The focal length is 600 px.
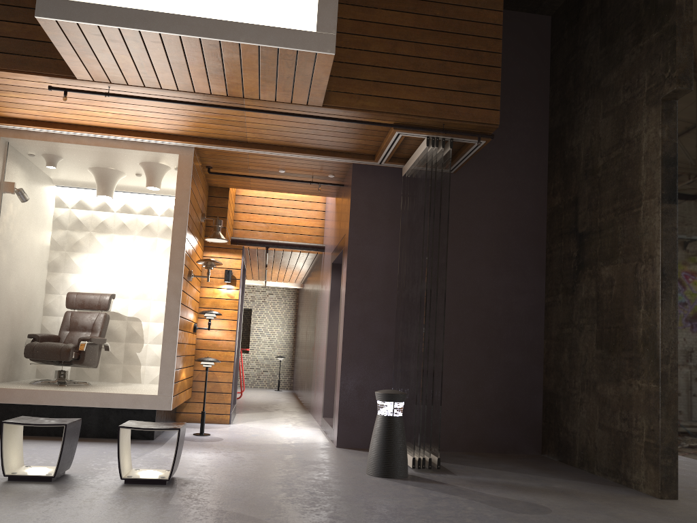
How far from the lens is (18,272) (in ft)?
21.8

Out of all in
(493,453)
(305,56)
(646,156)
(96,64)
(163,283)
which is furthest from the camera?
(163,283)

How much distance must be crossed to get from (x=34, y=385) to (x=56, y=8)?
3.86m

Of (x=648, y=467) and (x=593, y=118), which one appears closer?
(x=648, y=467)

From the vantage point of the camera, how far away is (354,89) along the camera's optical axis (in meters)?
5.21

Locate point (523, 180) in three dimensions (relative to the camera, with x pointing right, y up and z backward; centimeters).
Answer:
(199, 127, -688)

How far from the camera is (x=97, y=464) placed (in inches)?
186

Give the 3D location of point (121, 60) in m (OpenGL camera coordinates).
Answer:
(-1.71, 1.73, -4.53)

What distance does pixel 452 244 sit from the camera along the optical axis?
21.9ft

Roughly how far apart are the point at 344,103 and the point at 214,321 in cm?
369

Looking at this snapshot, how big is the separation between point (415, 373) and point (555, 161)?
3127mm

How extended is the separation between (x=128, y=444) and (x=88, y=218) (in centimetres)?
417

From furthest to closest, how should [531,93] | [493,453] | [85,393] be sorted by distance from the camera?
[531,93] > [493,453] > [85,393]

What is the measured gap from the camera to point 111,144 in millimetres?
6121

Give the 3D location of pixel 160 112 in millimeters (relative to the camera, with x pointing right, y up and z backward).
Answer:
(-1705, 1633, -5482)

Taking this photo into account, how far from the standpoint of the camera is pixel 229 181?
25.1 ft

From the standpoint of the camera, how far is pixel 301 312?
13834 mm

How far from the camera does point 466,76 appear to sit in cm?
538

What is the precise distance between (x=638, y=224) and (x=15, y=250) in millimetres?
6233

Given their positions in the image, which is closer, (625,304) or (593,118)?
(625,304)

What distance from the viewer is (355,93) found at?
523 cm

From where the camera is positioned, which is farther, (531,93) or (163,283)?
(163,283)

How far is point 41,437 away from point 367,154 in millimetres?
4301
